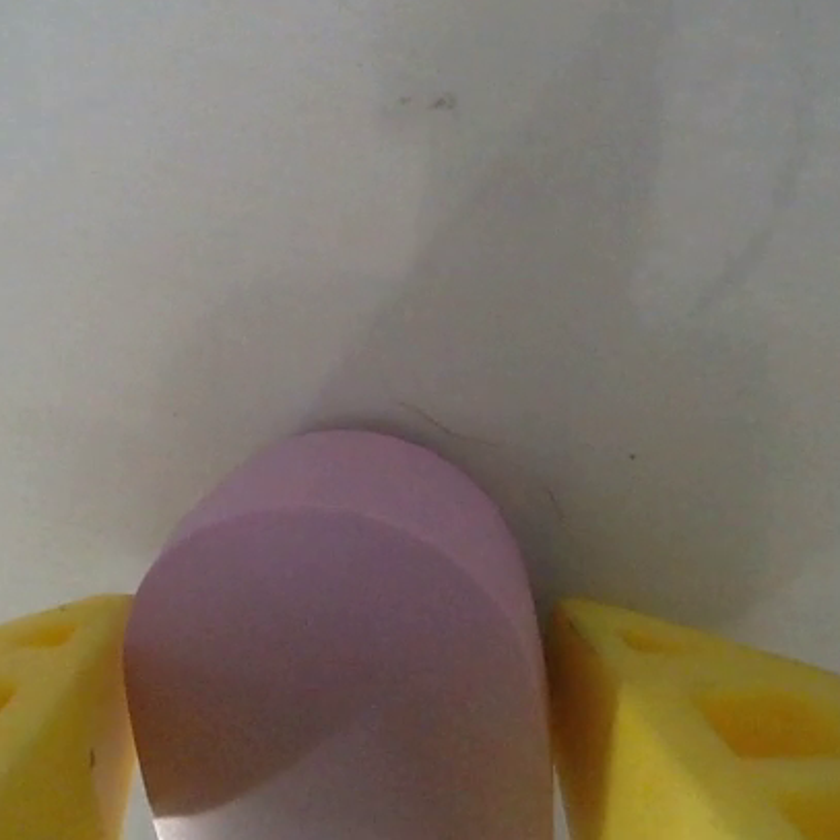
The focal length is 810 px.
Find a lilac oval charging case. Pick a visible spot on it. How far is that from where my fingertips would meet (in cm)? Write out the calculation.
Where the fingertips would meet: pixel (346, 634), depth ≈ 9.4 cm
Lilac oval charging case: pixel (335, 665), depth ≈ 7.1 cm
Forward = object depth - fingertip depth = 7.1 - 9.4 = -2.3 cm
Right of the fingertips ≈ -0.1 cm
Down from the fingertips ≈ -0.5 cm
Distance = sqrt(forward^2 + right^2 + down^2) = sqrt((-2.3)^2 + (-0.1)^2 + (-0.5)^2) = 2.4 cm
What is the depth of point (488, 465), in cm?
9.0
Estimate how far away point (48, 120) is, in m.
0.088
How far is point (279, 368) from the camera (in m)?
0.092
